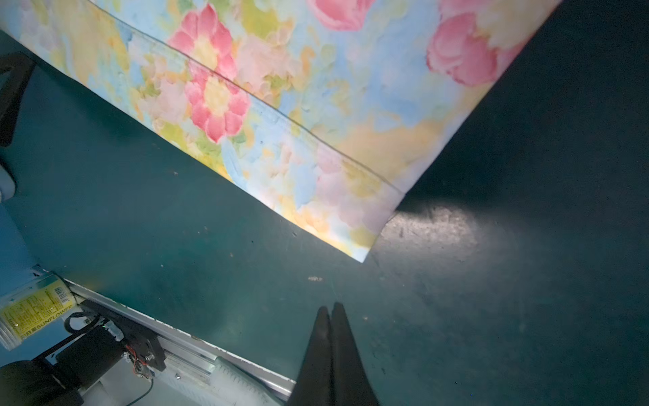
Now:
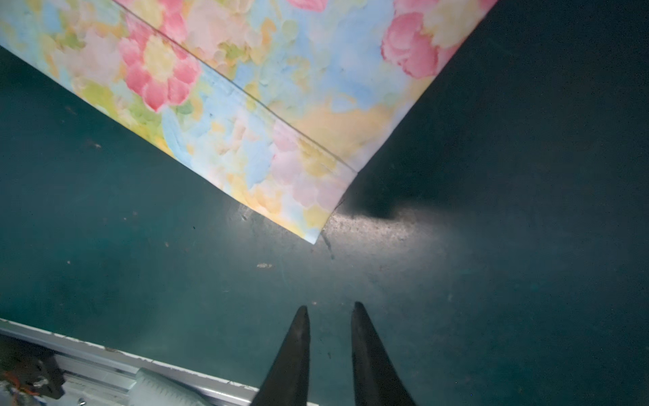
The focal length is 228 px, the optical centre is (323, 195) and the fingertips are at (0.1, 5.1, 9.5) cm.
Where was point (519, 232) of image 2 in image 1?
[619, 257]
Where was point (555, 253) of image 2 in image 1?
out of view
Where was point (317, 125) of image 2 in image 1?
[360, 146]
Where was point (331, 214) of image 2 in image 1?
[378, 234]
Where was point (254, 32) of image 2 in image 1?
[294, 61]
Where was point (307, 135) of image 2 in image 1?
[350, 156]
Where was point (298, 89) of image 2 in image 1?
[339, 111]
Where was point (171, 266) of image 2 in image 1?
[236, 274]
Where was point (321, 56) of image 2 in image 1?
[361, 75]
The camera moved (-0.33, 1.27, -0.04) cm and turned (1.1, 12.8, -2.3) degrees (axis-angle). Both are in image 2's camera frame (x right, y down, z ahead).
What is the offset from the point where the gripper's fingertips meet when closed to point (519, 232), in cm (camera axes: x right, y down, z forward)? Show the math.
In image 1: (619, 257)
Lens distortion: small
Without the rotation = (619, 257) rotated by (-1.1, -12.8, 2.3) degrees = (511, 257)
Parallax in y = 257 - 232 = 25 px
Pixels from centre = 257 - 195 = 62 px
Depth = (focal length * move down - pixels from centre * move ahead) / parallax = (228 * 1.27 - 62 * (-0.04)) / 25 = (289.56 - (-2.48)) / 25 = 292.04 / 25 = 11.7 cm
Right of the camera = (x - centre x) * depth / focal length = (519 - 323) * 11.7 / 228 = 10.1 cm
Down from the camera = (y - centre y) * depth / focal length = (232 - 195) * 11.7 / 228 = 1.9 cm
Offset = (right, down, depth) - fingertips = (10.1, 1.9, 11.7) - (0.1, 5.1, 9.5) = (10.0, -3.2, 2.2) cm
Would closing now pinch that exact spot? no
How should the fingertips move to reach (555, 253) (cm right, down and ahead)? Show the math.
In image 1: out of view, so can't triangulate
Depth by eye: about 11.7 cm
Right of the camera: about 12.0 cm
Down from the camera: about 2.8 cm
Offset = (right, down, depth) - fingertips = (12.0, 2.8, 11.7) - (0.1, 5.1, 9.5) = (11.9, -2.3, 2.2) cm
Would closing now pinch that exact spot? no
